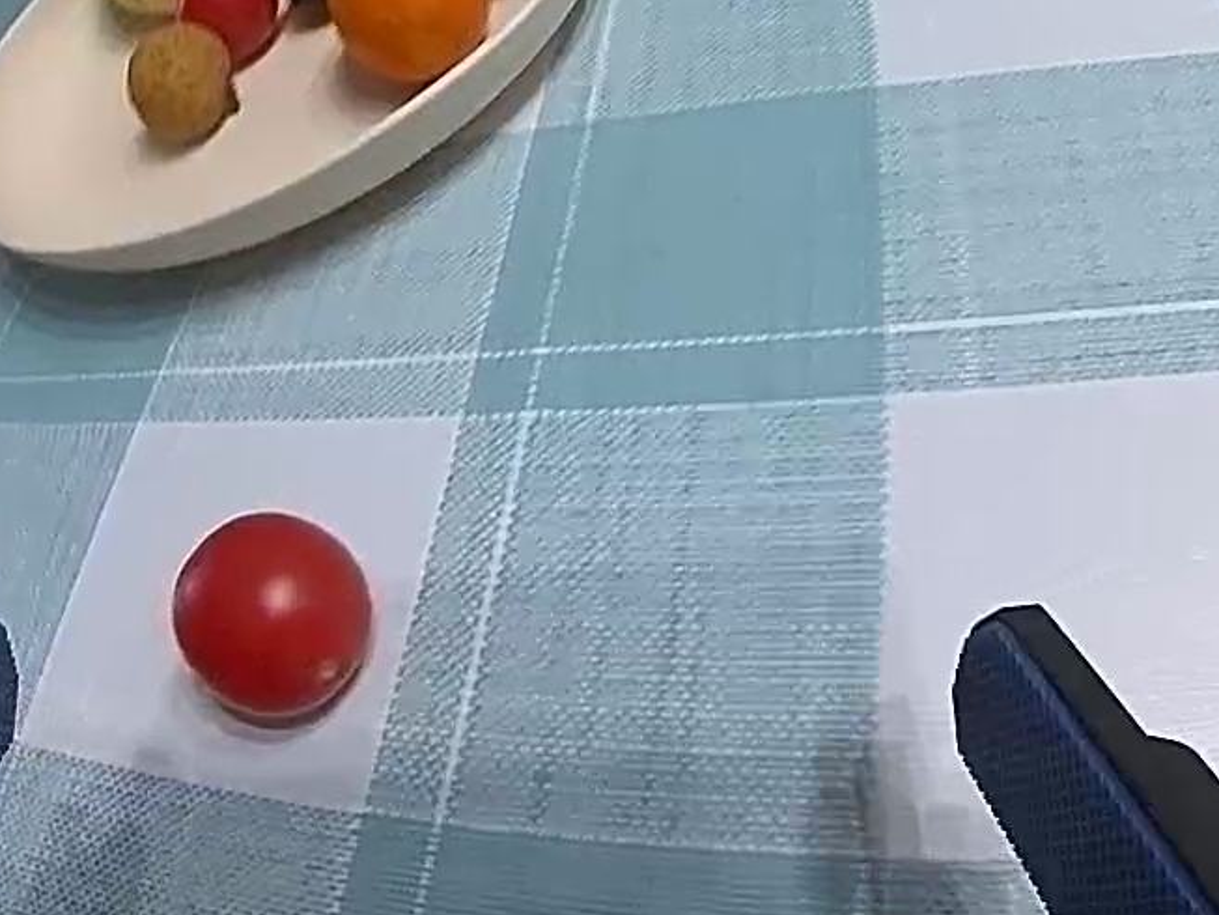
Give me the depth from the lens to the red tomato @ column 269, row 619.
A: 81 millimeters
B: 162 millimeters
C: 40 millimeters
B: 162 millimeters
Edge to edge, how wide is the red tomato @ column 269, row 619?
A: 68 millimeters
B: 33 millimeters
B: 33 millimeters
